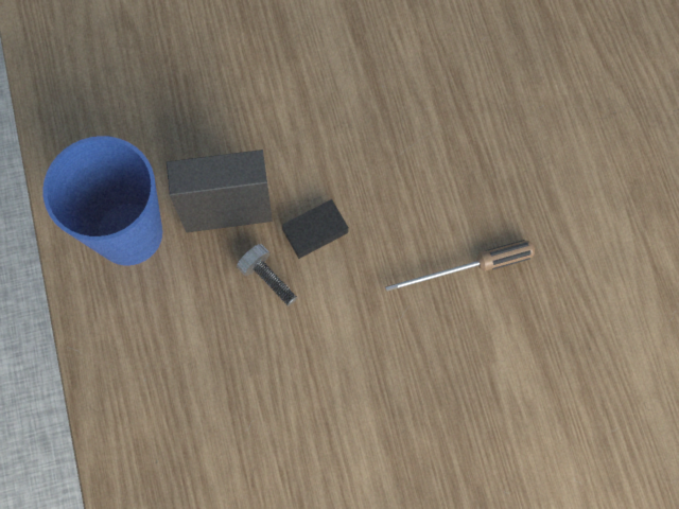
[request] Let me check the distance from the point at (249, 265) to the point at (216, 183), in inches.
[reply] 3.3
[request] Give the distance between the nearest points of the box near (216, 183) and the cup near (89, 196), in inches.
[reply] 0.4
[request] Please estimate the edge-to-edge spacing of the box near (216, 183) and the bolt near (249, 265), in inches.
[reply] 0.9
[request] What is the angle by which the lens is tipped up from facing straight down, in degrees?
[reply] 16
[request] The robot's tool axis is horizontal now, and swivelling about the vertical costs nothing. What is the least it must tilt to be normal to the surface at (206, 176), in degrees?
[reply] 90
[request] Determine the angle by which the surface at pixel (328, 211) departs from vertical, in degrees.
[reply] 90
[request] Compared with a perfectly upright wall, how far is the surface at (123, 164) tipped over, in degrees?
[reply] 6
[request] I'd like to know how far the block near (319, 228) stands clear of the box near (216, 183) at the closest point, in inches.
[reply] 0.4
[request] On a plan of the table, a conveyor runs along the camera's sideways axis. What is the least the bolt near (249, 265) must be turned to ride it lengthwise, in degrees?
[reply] 47
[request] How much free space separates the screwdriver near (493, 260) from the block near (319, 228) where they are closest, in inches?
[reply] 2.3
